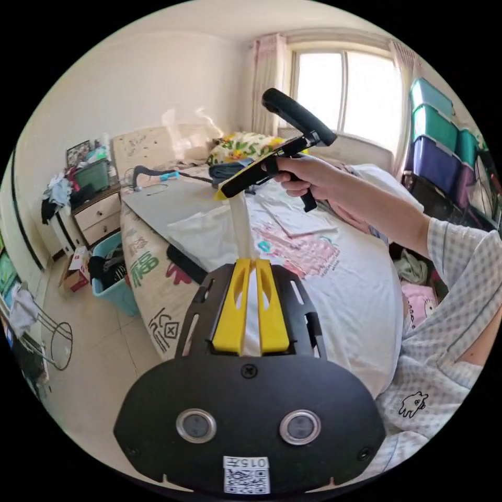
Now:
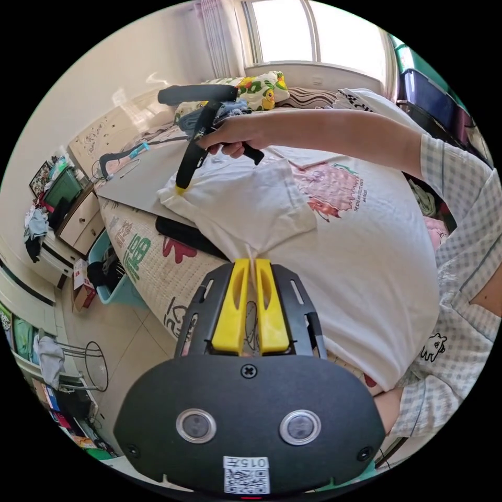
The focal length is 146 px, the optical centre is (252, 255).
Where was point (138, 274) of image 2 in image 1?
[140, 282]
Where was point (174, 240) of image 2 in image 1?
[177, 267]
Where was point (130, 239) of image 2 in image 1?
[142, 253]
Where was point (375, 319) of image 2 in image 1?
hidden
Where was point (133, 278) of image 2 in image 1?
[134, 284]
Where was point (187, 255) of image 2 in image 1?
[184, 281]
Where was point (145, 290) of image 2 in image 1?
[142, 296]
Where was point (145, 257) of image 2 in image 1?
[151, 271]
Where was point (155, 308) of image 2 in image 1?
[145, 312]
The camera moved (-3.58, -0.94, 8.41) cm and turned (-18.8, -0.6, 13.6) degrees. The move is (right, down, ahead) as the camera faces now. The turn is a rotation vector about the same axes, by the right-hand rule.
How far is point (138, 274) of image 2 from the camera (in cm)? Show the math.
Match in image 1: (140, 282)
Lens distortion: too large to triangulate
Estimated depth ≈ 26.2 cm
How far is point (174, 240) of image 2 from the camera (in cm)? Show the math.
Match in image 1: (177, 267)
Lens distortion: too large to triangulate
Estimated depth ≈ 27.2 cm
